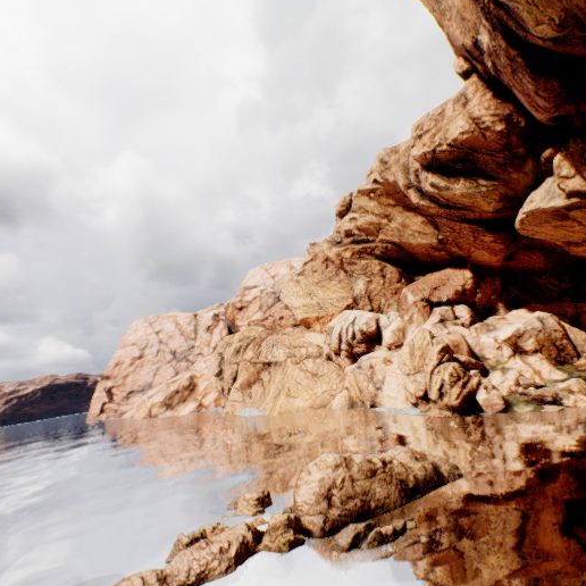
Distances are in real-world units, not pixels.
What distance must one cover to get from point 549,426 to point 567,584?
1833 centimetres

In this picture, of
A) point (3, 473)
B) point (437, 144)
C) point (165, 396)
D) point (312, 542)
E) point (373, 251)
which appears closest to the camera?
point (312, 542)

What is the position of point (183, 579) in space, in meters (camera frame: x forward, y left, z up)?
(11.94, 3.75, -9.87)

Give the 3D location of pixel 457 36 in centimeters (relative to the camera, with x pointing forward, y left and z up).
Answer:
(3063, -1340, 2067)

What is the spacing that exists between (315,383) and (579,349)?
3303 centimetres

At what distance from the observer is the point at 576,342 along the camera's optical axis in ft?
124

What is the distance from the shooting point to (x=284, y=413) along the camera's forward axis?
50605mm

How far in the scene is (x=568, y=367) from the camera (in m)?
35.1

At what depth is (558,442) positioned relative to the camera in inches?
819

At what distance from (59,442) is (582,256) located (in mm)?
74663

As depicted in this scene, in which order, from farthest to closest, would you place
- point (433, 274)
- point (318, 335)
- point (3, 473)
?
1. point (318, 335)
2. point (433, 274)
3. point (3, 473)

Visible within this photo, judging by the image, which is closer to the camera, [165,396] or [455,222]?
[455,222]

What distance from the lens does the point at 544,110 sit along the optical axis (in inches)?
1068

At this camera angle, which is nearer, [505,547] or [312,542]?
[505,547]

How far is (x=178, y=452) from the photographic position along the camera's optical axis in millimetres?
35055

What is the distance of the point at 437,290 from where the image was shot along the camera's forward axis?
149 feet

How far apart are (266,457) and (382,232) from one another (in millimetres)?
37200

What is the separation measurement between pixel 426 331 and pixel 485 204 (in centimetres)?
1388

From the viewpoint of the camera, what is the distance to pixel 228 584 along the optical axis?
11814 millimetres

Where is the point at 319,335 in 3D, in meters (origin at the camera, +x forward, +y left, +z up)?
(65.37, -4.91, -7.98)

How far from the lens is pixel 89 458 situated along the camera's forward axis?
39.7 meters

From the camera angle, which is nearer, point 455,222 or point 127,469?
point 127,469

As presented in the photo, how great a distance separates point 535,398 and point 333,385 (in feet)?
92.3
